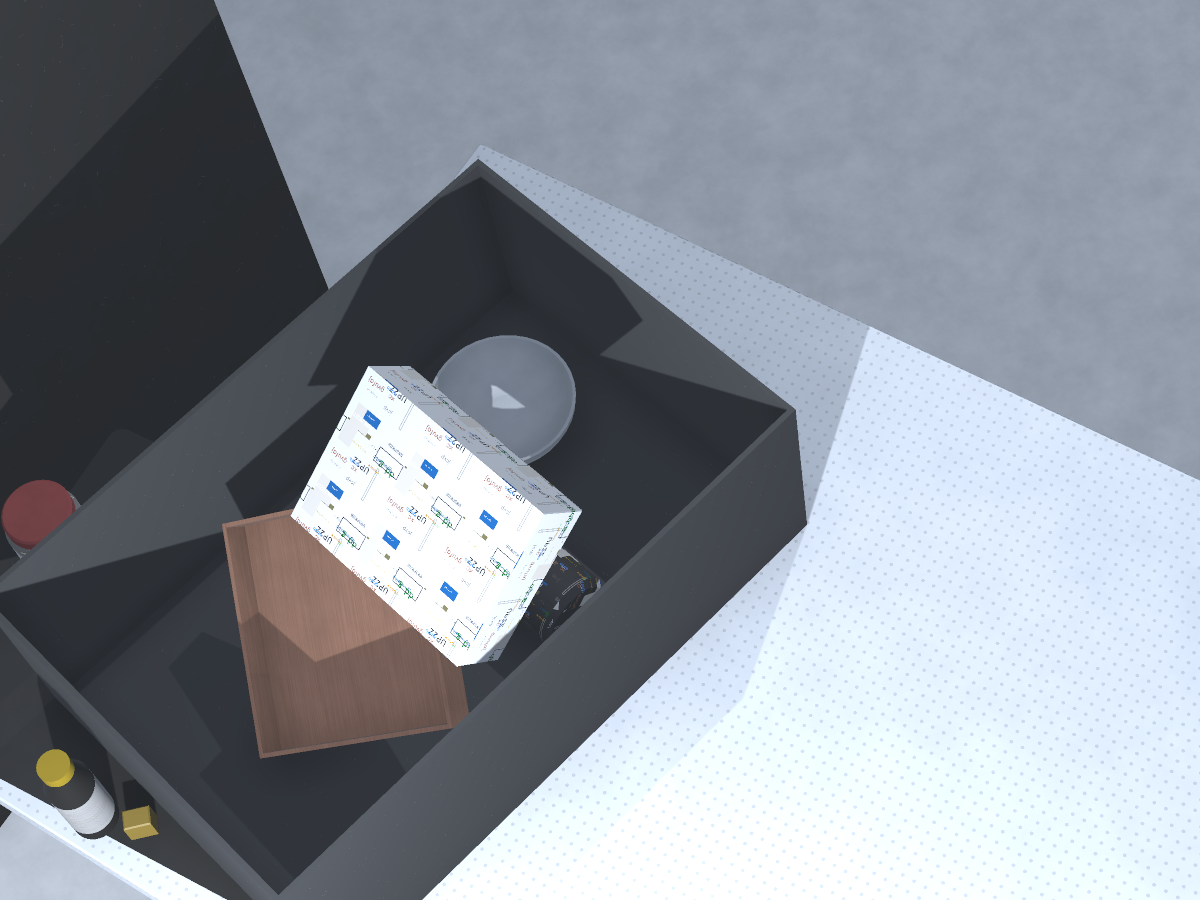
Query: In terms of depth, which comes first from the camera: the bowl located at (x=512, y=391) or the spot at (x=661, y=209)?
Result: The bowl located at (x=512, y=391)
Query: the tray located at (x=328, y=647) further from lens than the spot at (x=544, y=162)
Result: No
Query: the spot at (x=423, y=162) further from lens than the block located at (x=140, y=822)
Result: Yes
